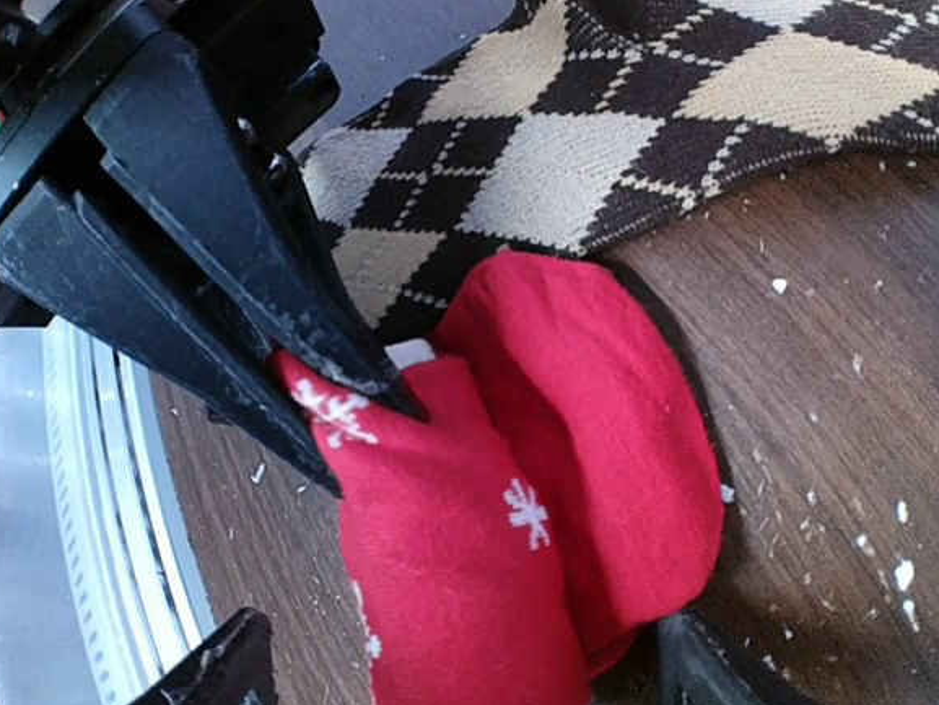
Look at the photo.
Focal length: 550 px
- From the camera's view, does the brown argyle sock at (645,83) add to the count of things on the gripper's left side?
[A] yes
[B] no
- B
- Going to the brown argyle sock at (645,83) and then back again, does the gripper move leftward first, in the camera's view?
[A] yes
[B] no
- B
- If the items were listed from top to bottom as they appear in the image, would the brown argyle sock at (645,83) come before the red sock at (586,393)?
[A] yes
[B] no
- A
